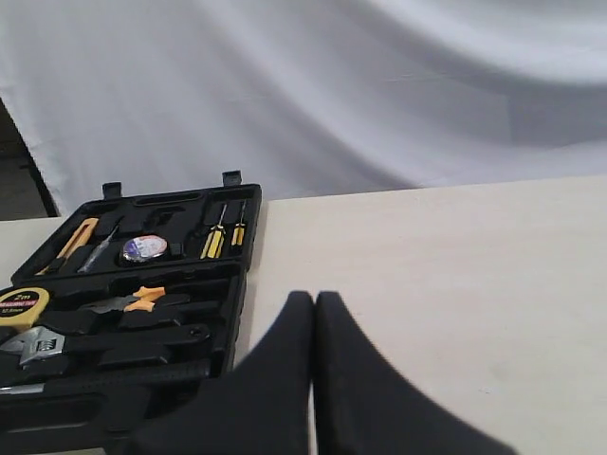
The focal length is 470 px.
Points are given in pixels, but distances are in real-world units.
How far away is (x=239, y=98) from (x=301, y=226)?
1.330ft

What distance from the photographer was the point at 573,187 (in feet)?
2.071

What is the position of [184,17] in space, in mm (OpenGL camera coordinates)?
(-217, 351, -860)

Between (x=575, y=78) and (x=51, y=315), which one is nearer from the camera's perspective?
(x=51, y=315)

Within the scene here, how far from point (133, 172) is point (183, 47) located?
30.1 centimetres

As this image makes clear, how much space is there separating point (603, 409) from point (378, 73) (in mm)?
666

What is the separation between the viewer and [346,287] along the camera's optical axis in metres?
0.492

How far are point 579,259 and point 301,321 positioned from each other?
0.486m

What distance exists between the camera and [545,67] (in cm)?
81.2

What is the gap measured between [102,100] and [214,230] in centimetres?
51.6

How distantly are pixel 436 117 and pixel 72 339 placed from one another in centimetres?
71.0

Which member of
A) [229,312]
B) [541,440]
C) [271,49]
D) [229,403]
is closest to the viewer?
[229,403]

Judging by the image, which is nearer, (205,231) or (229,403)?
(229,403)

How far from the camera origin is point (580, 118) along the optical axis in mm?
843

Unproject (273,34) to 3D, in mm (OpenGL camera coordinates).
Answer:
(-54, 320, -856)

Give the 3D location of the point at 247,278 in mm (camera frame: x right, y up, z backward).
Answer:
(-64, -78, -531)

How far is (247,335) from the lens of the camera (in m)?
0.441

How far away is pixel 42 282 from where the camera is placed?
0.523 meters

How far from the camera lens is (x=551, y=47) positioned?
0.796 meters

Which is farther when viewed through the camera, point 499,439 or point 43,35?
point 43,35

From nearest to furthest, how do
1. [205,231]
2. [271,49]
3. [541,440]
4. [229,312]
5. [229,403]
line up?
[229,403]
[541,440]
[229,312]
[205,231]
[271,49]

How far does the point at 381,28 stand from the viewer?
822 millimetres

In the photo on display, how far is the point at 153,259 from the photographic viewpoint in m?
0.547
